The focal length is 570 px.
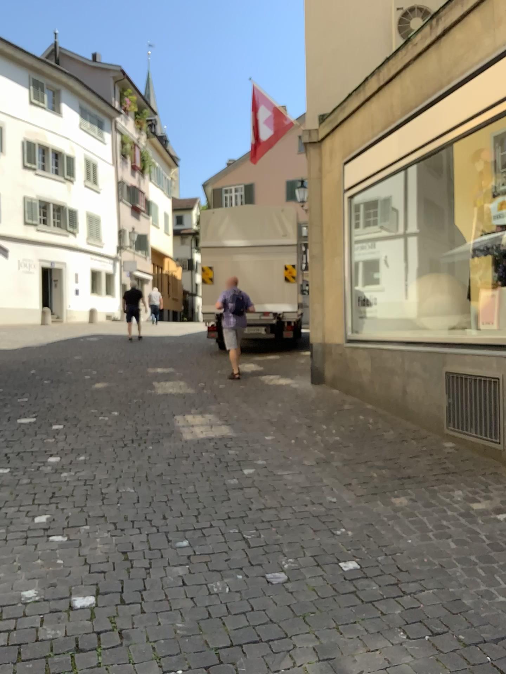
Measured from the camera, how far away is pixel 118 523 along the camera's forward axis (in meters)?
3.44

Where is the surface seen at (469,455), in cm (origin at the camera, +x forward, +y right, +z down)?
(478, 182, 102)

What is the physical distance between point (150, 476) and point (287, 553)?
1.56 m

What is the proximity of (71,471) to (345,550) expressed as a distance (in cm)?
229

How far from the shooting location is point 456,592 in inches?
107

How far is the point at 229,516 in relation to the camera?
359 centimetres

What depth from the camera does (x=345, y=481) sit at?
4.22 meters

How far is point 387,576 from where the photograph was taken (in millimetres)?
2871

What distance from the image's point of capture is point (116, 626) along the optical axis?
2393 millimetres

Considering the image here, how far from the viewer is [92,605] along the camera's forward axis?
8.34 ft

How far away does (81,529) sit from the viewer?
3.35 meters

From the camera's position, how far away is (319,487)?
4.11 meters

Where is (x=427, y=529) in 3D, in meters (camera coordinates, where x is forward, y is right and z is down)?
(3.43, 1.05, 1.18)

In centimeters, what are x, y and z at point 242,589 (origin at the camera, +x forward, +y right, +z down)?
(273, -6, 123)
